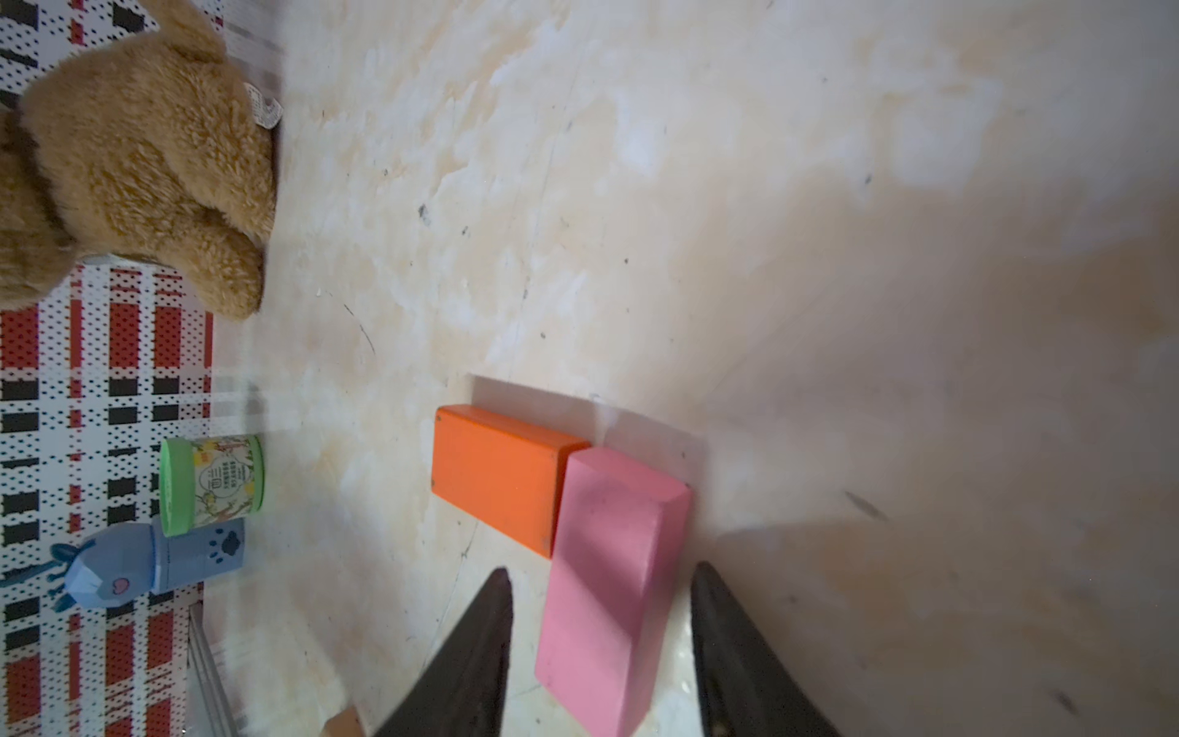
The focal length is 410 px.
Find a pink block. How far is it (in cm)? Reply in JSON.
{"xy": [624, 505], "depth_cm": 9.2}
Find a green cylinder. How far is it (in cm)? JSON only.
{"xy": [210, 469], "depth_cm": 30.6}
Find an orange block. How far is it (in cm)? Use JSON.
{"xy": [501, 459], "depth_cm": 12.1}
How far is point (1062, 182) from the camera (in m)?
0.062
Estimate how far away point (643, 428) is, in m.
0.108
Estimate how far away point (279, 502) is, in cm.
30.5
